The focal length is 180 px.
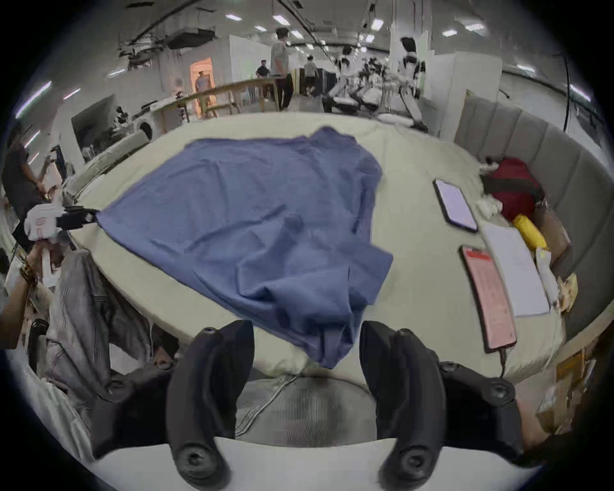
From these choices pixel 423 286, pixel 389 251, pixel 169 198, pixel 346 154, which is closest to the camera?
pixel 423 286

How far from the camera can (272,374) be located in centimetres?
13.0

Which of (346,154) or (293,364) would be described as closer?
(293,364)

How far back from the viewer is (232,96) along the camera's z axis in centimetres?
223.0

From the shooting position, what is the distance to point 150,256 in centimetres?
19.5

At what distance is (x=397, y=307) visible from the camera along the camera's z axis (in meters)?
0.168

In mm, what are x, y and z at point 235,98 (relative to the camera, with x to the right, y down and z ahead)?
(-1269, -2604, 2339)

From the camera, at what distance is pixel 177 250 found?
20.6 centimetres

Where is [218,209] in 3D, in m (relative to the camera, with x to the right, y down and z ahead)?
(-0.140, -0.057, 0.261)

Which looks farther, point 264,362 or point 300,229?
point 300,229

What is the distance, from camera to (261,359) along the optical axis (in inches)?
5.48

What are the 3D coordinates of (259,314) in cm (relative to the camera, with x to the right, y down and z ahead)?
(-4.4, 6.4, 15.7)

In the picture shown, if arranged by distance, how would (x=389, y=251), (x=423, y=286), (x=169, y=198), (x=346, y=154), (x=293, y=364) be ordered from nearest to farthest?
(x=293, y=364) → (x=423, y=286) → (x=389, y=251) → (x=169, y=198) → (x=346, y=154)

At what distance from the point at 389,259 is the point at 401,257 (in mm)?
32

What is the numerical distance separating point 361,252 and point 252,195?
19.5 cm

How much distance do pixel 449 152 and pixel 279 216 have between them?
0.787m

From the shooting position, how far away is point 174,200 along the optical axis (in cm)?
28.6

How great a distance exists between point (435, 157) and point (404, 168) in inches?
9.76

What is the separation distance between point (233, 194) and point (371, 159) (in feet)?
0.936

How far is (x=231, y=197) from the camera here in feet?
0.929

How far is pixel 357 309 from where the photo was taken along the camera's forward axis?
165 mm

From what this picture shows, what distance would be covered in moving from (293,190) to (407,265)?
21.0 cm

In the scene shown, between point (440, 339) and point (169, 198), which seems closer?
point (440, 339)
